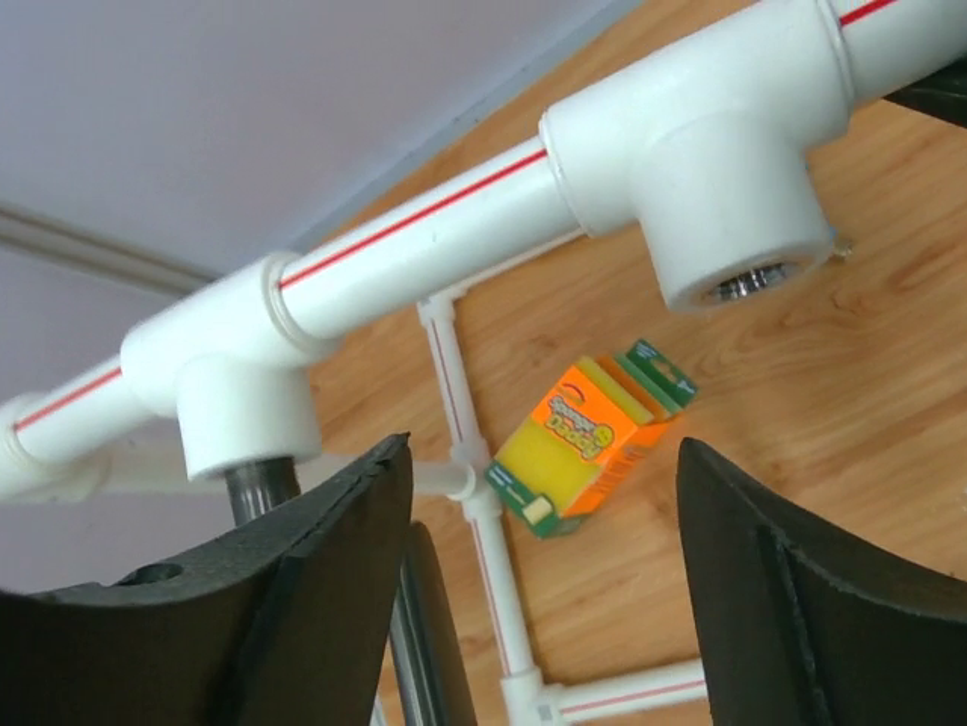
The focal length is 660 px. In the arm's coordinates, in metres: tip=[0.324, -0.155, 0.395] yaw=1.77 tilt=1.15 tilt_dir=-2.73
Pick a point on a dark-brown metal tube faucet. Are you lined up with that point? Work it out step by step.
Dark-brown metal tube faucet: pixel (259, 487)
Where the gripper would land if lowered straight down: (762, 493)
Error right in the picture ≈ -0.089 m
Error up in the picture ≈ -0.010 m
Picture right, in the arm's axes = (cos(yaw), sin(yaw)) = (cos(1.77), sin(1.77)) = (-0.198, 0.980)
Picture up, in the arm's axes = (-sin(yaw), cos(yaw)) = (-0.980, -0.198)
Move = error right × picture right + error up × picture up = -0.089 × (-0.198, 0.980) + (-0.010) × (-0.980, -0.198) = (0.027, -0.085) m
Goal = tip + move = (0.324, -0.155) + (0.027, -0.085) = (0.351, -0.240) m
Length of the move = √(0.027² + (-0.085)²) = 0.089 m
Lined up (within 0.02 m)? 0.089 ≥ 0.02, so no
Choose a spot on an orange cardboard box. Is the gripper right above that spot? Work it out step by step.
Orange cardboard box: pixel (586, 439)
Where the gripper would land if lowered straight down: (762, 493)
Error right in the picture ≈ -0.114 m
Error up in the picture ≈ 0.038 m
Picture right, in the arm's axes = (cos(yaw), sin(yaw)) = (cos(1.77), sin(1.77)) = (-0.198, 0.980)
Picture up, in the arm's axes = (-sin(yaw), cos(yaw)) = (-0.980, -0.198)
Move = error right × picture right + error up × picture up = -0.114 × (-0.198, 0.980) + 0.038 × (-0.980, -0.198) = (-0.015, -0.119) m
Goal = tip + move = (0.324, -0.155) + (-0.015, -0.119) = (0.309, -0.274) m
Length of the move = √((-0.015)² + (-0.119)²) = 0.120 m
Lined up (within 0.02 m)? 0.120 ≥ 0.02, so no
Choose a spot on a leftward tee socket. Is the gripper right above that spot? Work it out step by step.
Leftward tee socket: pixel (239, 409)
Where the gripper would land if lowered straight down: (762, 493)
Error right in the picture ≈ -0.090 m
Error up in the picture ≈ 0.012 m
Picture right, in the arm's axes = (cos(yaw), sin(yaw)) = (cos(1.77), sin(1.77)) = (-0.198, 0.980)
Picture up, in the arm's axes = (-sin(yaw), cos(yaw)) = (-0.980, -0.198)
Move = error right × picture right + error up × picture up = -0.090 × (-0.198, 0.980) + 0.012 × (-0.980, -0.198) = (0.006, -0.091) m
Goal = tip + move = (0.324, -0.155) + (0.006, -0.091) = (0.330, -0.246) m
Length of the move = √(0.006² + (-0.091)²) = 0.091 m
Lined up (within 0.02 m)? 0.091 ≥ 0.02, so no
